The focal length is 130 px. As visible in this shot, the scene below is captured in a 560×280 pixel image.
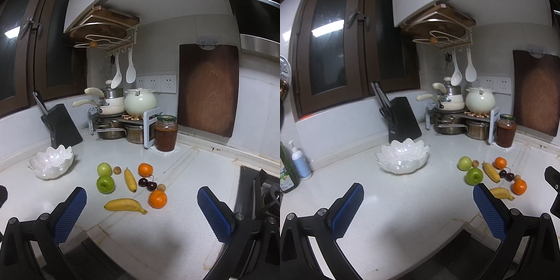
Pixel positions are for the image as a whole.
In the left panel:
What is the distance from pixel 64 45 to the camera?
1.913 ft

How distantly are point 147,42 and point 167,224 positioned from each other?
0.800 meters

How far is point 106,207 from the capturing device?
0.285 meters

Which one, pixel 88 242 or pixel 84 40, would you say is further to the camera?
pixel 84 40

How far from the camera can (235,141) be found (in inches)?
18.94

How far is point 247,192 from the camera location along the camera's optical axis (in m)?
0.295

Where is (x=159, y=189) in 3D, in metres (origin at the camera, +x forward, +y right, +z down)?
(0.344, 0.052, 0.134)

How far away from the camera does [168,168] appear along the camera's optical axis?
45.8 centimetres

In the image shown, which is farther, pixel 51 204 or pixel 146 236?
pixel 51 204

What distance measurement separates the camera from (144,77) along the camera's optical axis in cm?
68.5

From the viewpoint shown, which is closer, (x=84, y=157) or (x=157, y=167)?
(x=157, y=167)

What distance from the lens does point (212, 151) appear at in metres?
0.554

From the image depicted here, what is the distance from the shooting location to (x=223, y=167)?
1.440ft

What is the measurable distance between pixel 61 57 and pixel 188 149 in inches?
35.09

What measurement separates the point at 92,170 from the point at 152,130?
1.002 feet

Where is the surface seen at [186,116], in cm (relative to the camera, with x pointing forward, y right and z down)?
(58.0, 20.9, -10.7)

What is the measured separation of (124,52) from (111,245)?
79.6cm
